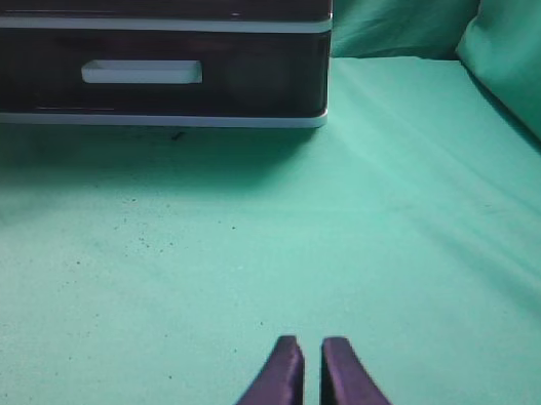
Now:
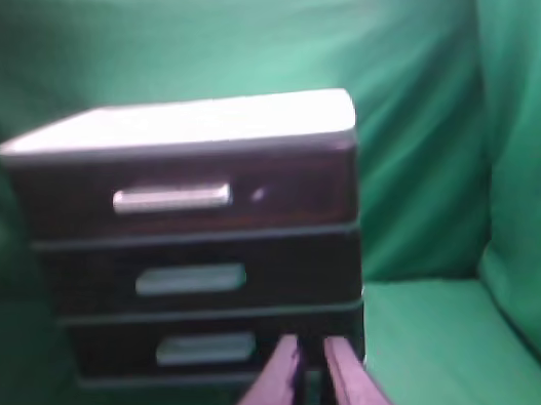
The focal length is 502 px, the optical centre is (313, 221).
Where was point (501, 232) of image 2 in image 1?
[491, 0]
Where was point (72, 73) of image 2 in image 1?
out of view
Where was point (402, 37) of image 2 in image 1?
out of view
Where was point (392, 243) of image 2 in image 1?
[367, 13]
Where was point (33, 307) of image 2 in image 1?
out of view
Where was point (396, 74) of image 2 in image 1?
out of view
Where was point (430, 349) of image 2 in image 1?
[399, 106]
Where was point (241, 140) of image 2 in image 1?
out of view
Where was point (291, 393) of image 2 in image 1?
on the gripper
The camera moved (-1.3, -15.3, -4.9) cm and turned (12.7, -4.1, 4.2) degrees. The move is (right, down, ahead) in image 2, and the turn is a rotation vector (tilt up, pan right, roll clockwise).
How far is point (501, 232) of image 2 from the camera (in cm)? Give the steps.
In image 1: (491, 0)
Lens distortion: small
Without the rotation = (491, 0) rotated by (-12.7, 4.1, -4.2) degrees = (506, 106)
Shift in y = 106 - 232 = -126 px
Pixels from centre = 106 - 221 = -115 px
Depth = (focal length × move down - pixels from centre × move ahead) / shift = (502 × (-15.3) - (-115) × (-4.9)) / (-126) = (-7680.6 - 563.5) / (-126) = -8244.1 / (-126) = 65.4 cm
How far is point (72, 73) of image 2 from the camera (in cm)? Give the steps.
In image 1: out of view, so can't triangulate
Depth ≈ 65.2 cm
